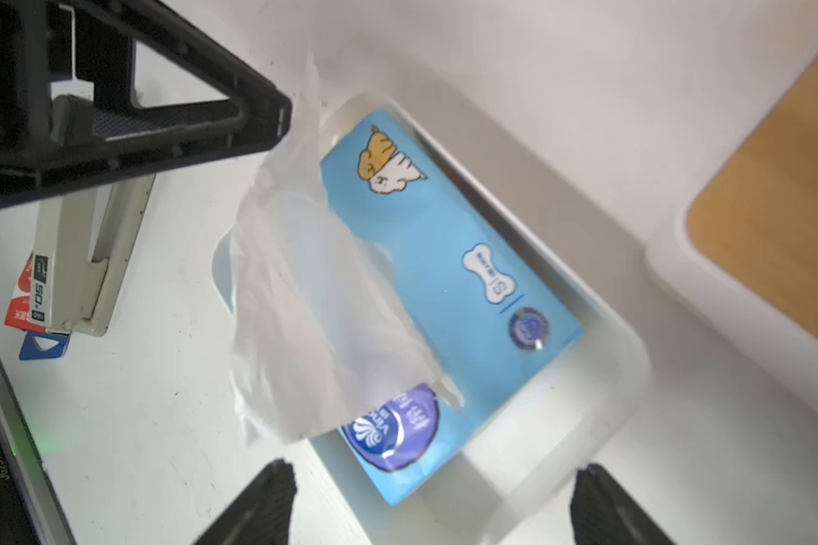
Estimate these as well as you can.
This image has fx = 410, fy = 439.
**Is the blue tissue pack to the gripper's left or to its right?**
Right.

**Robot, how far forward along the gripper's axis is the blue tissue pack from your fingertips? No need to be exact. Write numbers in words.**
Six centimetres.

